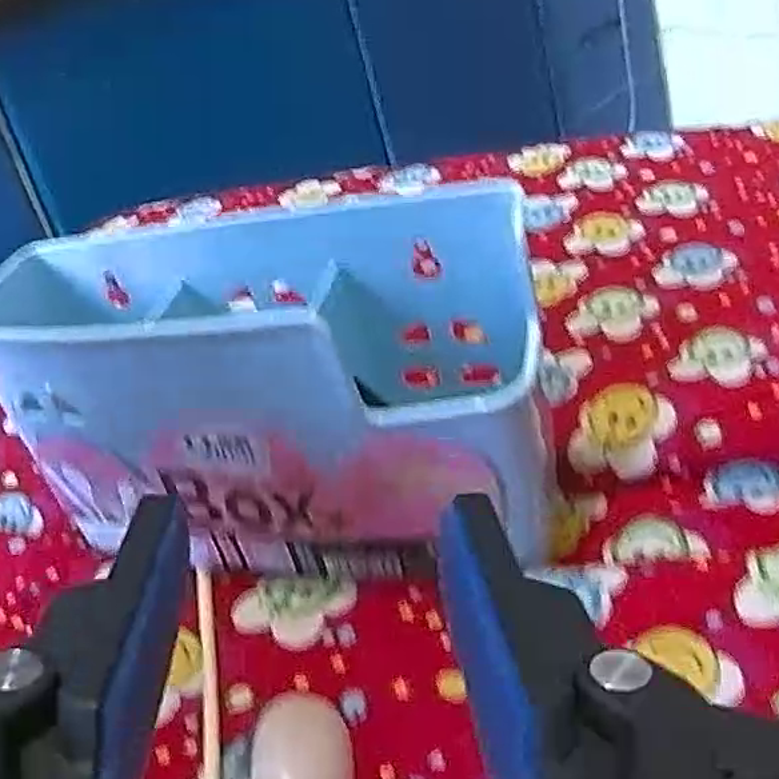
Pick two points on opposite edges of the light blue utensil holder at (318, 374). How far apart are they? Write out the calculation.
Real size ≈ 12.3 cm
Opposite edges: (238, 215), (269, 572)
Apparent size = √((269 − 238)² + (572 − 215)²) = 358 px
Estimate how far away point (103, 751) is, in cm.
6.9
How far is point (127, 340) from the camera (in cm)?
23.1
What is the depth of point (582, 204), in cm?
43.0
